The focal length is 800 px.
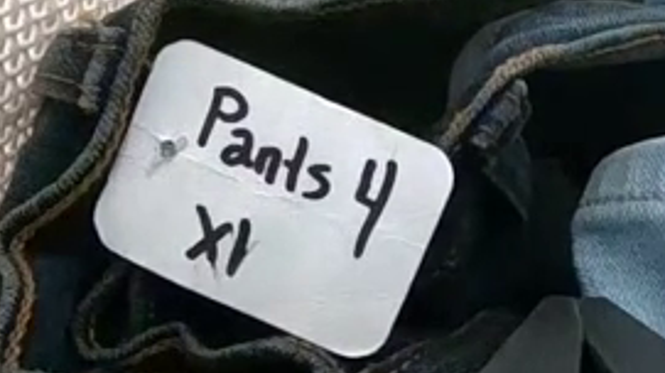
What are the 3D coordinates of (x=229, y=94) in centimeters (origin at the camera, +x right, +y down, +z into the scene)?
(-1.5, -1.4, 13.2)

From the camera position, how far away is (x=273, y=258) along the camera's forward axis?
0.431 ft

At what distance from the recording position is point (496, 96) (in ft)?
0.411

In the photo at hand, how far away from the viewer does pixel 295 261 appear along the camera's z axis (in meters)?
0.131

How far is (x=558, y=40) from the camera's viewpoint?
137 mm

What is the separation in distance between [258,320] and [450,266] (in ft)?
0.124

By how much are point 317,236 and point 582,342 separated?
55mm

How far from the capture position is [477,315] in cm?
15.1

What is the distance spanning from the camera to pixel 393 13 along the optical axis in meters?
0.152

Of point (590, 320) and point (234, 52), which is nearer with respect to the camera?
point (590, 320)

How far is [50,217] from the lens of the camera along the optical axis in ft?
0.452

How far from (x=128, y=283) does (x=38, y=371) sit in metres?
0.024

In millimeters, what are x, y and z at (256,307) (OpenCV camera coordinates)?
(-11, 19, 132)

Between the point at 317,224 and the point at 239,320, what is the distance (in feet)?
0.070

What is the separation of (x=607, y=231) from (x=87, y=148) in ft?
0.284

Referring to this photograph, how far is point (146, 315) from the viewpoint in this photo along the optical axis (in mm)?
141

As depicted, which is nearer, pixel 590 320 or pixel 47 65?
pixel 590 320

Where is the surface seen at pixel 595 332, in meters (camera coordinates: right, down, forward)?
(0.030, 0.017, 0.087)

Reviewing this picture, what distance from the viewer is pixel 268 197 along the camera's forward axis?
0.430ft
